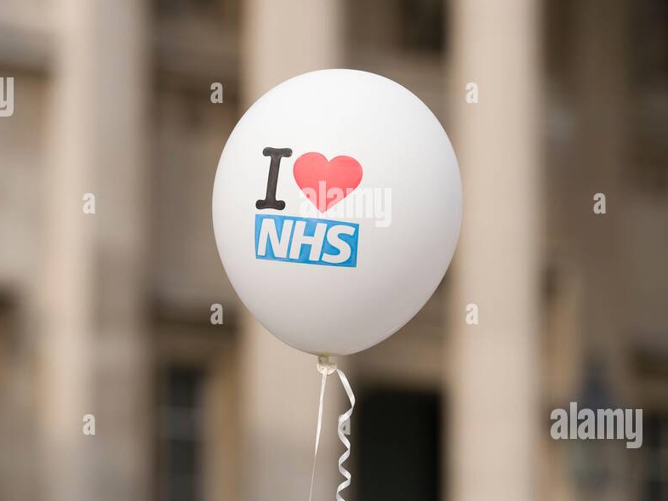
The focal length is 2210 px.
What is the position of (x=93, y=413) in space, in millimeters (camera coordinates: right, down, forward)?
(-2561, 1737, 23565)

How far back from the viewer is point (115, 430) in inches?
930

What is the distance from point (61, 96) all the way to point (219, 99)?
2.07 m

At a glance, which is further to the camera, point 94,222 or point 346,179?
point 94,222

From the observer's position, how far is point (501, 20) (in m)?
23.8

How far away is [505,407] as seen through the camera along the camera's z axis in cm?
2292

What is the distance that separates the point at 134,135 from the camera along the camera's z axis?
79.6 ft

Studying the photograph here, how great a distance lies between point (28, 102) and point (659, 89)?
983 centimetres

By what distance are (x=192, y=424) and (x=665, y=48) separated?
954 cm

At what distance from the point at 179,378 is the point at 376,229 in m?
16.2

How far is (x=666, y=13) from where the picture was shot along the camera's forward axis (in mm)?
31170

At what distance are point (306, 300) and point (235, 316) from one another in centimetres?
1580

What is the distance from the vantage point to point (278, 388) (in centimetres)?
2234

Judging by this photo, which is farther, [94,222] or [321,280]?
[94,222]

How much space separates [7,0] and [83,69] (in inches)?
50.5

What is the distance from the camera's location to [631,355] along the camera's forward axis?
29.4 meters

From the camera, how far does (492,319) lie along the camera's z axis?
75.8 ft

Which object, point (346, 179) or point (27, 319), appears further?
point (27, 319)

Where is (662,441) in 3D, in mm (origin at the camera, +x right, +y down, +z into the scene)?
(4499, 2622, 30312)

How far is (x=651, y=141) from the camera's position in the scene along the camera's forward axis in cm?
2966

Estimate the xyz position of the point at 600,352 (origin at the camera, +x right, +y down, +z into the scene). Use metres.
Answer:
(3.48, 1.34, 28.95)
